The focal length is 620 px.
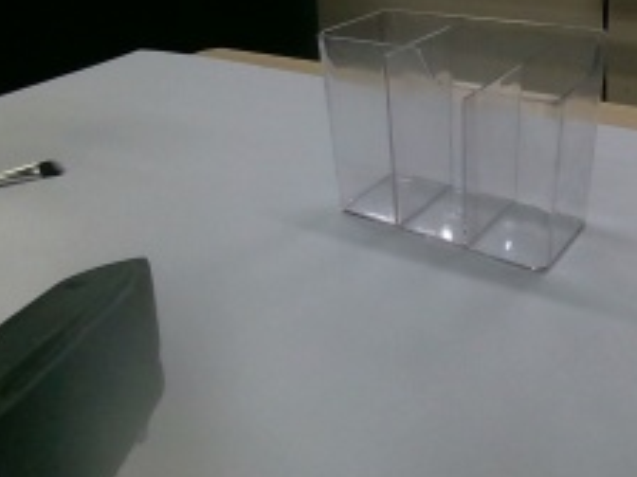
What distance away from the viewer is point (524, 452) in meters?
0.200

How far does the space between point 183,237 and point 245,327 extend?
0.316ft

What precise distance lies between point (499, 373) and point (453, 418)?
1.14 inches

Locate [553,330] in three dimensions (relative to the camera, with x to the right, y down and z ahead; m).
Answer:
(0.098, 0.039, 0.248)

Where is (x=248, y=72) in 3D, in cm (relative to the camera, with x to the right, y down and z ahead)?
(-6.5, -16.1, 61.0)

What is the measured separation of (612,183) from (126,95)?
17.04 inches

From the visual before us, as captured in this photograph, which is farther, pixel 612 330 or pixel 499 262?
pixel 499 262

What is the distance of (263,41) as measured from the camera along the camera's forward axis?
4.393ft

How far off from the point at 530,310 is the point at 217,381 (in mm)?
134

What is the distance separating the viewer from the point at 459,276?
289 mm

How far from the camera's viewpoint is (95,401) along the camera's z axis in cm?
7.6

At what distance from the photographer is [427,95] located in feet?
0.902

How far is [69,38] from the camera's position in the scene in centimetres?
98.6

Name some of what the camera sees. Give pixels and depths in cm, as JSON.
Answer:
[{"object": "organizer", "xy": [462, 140], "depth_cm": 27.3}]

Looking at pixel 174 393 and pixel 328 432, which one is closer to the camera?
pixel 328 432

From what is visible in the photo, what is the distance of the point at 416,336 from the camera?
0.847ft

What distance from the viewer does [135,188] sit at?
41.5cm

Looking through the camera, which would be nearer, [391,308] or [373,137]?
[391,308]
